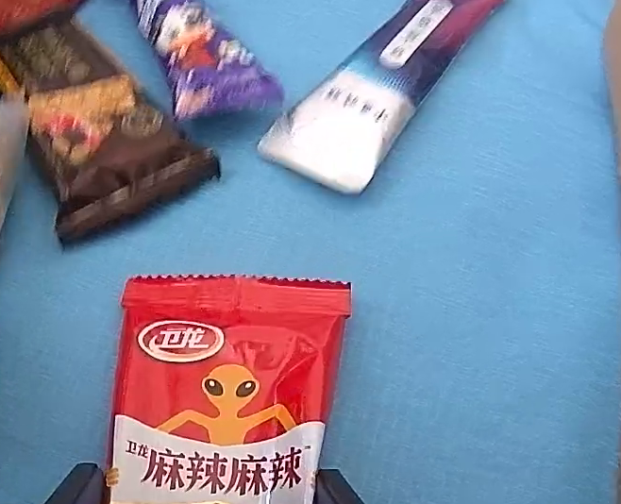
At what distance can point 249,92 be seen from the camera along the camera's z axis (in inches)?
9.33

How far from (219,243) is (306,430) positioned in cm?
8.8

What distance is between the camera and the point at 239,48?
9.67 inches

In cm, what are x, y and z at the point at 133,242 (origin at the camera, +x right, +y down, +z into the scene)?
(-5.5, -0.3, 21.5)

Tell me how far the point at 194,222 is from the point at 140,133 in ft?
0.11

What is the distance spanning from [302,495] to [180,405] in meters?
0.03

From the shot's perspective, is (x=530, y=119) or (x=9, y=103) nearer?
(x=9, y=103)

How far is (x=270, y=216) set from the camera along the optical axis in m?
0.23

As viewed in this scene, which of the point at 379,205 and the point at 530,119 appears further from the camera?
the point at 530,119

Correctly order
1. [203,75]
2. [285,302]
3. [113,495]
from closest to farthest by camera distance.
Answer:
[113,495] < [285,302] < [203,75]

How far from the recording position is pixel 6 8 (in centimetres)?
27.5

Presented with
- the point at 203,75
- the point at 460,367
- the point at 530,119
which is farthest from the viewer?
the point at 530,119

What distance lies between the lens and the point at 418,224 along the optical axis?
0.748 feet

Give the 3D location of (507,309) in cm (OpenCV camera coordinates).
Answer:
(6.1, 1.7, 21.2)

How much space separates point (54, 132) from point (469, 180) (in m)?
0.14

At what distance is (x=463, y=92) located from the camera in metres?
0.27

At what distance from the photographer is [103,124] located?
0.22m

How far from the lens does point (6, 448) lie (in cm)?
17.1

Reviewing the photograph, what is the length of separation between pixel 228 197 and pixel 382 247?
0.171 ft

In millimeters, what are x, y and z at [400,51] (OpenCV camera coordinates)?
(36, -77, 264)

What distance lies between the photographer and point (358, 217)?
228mm

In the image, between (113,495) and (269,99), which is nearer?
(113,495)

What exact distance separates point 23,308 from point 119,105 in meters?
0.08
